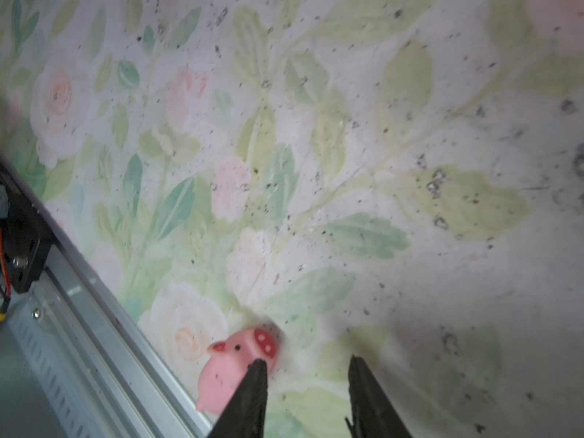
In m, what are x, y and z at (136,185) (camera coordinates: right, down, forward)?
(-0.124, -0.024, 0.208)

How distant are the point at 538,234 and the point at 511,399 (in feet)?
0.215

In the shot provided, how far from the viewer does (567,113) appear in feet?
0.310

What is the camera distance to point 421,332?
0.361 feet

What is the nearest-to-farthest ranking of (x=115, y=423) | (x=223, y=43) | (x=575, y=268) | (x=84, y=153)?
(x=575, y=268) < (x=223, y=43) < (x=115, y=423) < (x=84, y=153)

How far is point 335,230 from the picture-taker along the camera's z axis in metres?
0.133

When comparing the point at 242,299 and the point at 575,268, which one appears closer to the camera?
the point at 575,268

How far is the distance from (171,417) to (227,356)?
0.319ft

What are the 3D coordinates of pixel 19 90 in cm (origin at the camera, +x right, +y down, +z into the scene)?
(-30.8, -13.7, 30.8)

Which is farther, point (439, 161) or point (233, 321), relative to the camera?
point (233, 321)

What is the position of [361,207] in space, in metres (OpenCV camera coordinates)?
(0.037, -0.005, 0.128)

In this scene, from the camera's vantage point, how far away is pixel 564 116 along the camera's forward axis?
0.311ft

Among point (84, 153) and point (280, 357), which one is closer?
point (280, 357)

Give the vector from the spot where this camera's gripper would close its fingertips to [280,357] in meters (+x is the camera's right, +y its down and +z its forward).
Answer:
(-0.011, 0.021, 0.049)

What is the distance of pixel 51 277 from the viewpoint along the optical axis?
0.847ft

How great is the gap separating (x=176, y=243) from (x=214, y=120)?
0.086 m

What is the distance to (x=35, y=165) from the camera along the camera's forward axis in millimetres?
282

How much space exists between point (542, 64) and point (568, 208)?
0.057 metres

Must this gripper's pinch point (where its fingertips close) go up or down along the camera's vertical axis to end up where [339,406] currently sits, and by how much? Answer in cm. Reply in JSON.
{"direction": "down", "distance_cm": 3.7}

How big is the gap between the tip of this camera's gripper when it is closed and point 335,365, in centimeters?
4.3

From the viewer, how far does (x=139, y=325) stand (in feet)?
0.641

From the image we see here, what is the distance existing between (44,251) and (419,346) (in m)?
0.340

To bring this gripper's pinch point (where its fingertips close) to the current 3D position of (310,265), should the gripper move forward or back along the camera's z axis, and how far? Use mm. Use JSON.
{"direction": "forward", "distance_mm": 46}

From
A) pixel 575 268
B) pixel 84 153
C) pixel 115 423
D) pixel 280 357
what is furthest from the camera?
pixel 84 153

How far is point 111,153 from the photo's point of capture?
225mm

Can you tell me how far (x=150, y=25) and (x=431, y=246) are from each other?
260mm

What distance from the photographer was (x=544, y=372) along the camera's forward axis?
9.0 centimetres
